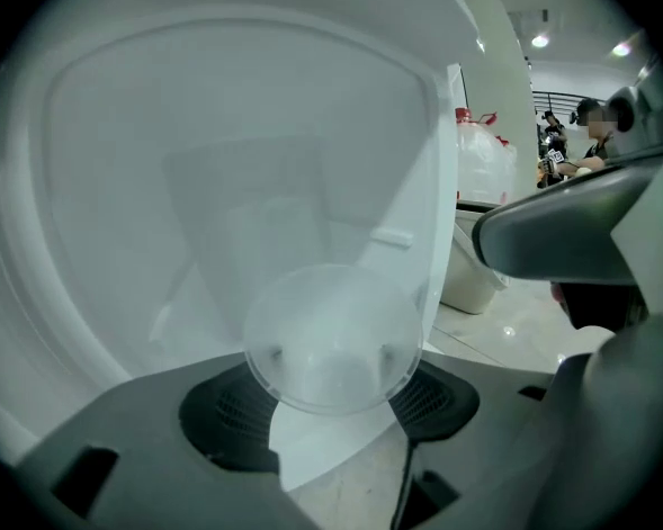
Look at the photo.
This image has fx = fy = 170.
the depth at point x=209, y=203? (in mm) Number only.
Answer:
167
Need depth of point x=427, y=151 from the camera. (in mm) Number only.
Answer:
115
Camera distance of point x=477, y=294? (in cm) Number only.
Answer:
28.7
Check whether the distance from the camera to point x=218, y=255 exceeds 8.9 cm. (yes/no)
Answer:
Yes
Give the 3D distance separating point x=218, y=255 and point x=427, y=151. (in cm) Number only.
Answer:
24.8
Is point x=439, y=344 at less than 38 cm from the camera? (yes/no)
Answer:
Yes
